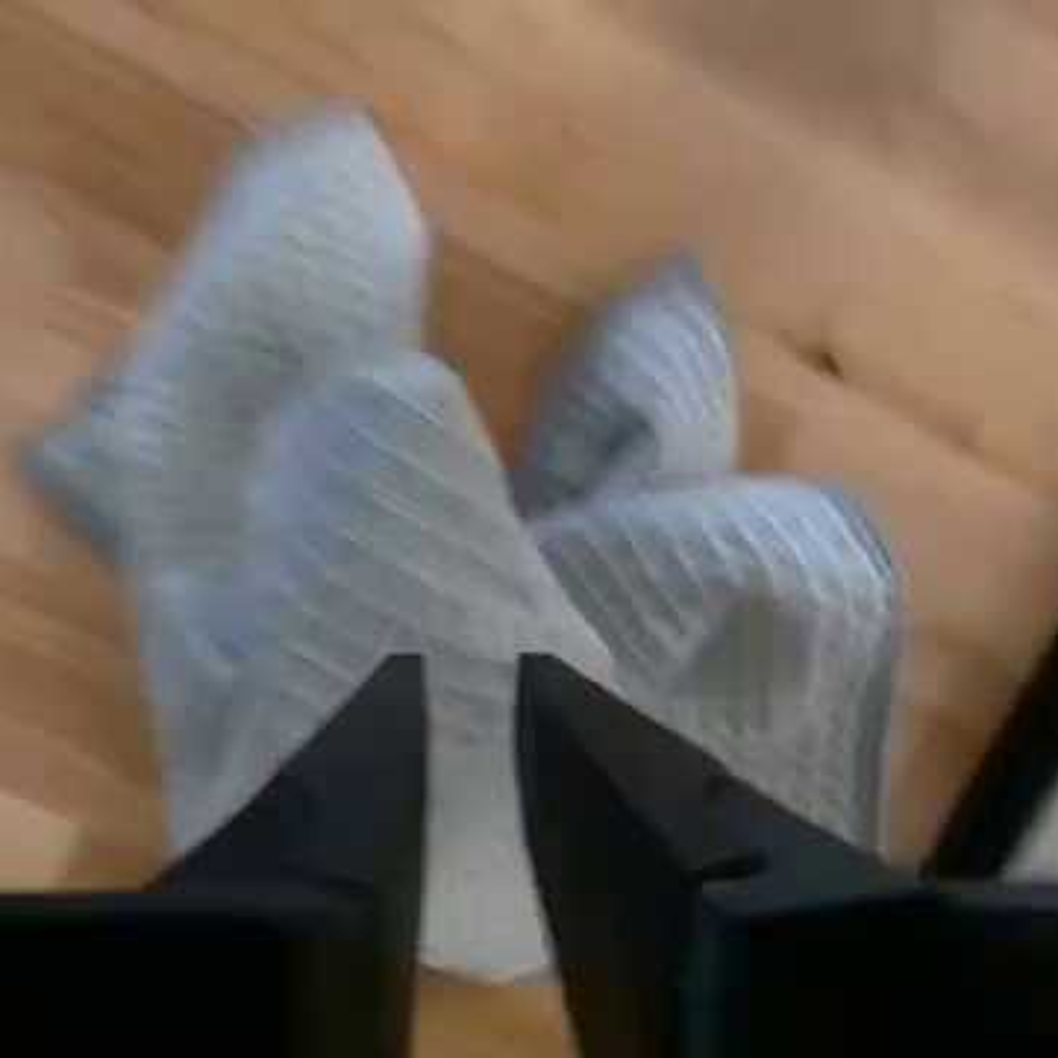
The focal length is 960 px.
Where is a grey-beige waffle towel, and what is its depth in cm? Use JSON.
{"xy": [271, 468], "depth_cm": 17.1}
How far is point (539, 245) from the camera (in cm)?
22.0
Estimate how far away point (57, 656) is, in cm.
22.7
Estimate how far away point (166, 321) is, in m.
0.190
